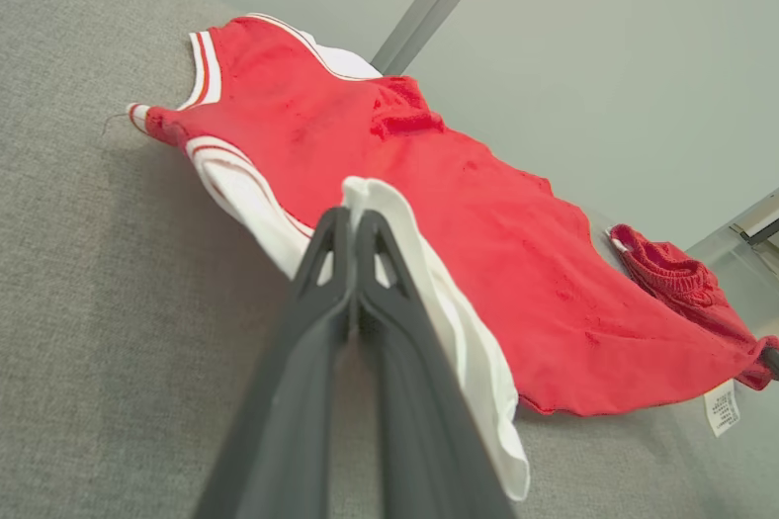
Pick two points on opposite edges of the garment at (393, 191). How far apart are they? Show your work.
Actual span ≈ 37.3 cm
Edge pixels: (194, 46), (679, 401)
Apparent span = sqrt((679 - 194)^2 + (401 - 46)^2) = 601 px
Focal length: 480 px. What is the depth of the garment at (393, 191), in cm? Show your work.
Depth = focal length * actual span / apparent span = 480 * 37.3 / 601 = 29.8 cm
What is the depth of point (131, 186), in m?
0.207
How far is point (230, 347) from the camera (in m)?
0.186
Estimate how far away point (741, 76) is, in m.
0.850
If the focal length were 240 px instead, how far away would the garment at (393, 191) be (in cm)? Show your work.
Depth = focal length * actual span / apparent span = 240 * 37.3 / 601 = 14.9 cm
